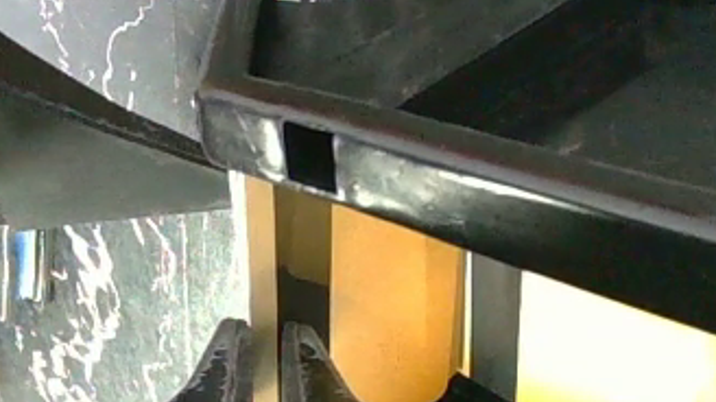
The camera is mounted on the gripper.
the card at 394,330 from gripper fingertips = 1.0 in
